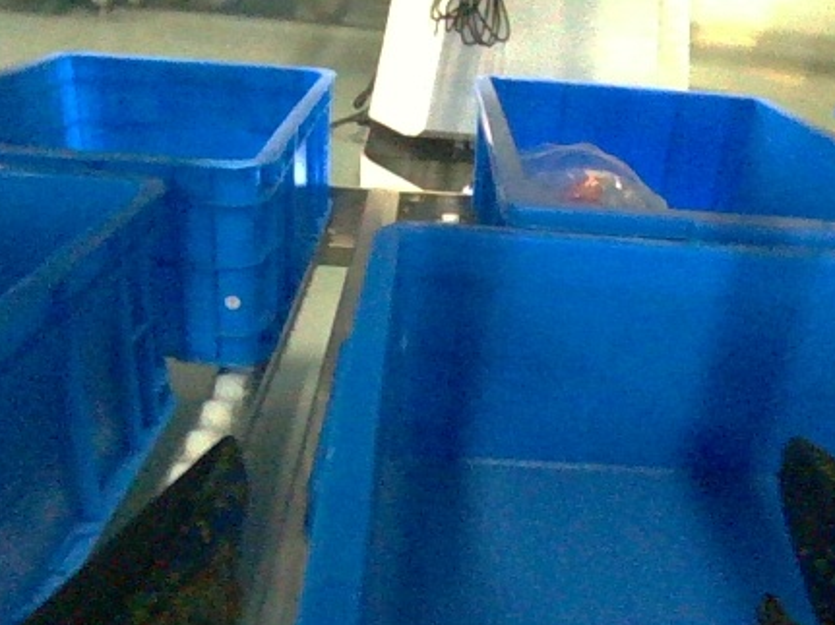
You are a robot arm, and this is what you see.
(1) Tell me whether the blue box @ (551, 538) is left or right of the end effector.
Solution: The blue box @ (551, 538) lies to the gripper's right.
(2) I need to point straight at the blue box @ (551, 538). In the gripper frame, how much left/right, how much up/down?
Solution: Aligning the claw with the blue box @ (551, 538) in the tool frame takes 1.9 in to the right and 10.3 in down.
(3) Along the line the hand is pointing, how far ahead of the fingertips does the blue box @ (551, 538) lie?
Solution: Measured along the approach axis, the fingertips are short of the blue box @ (551, 538) by 8.8 in.
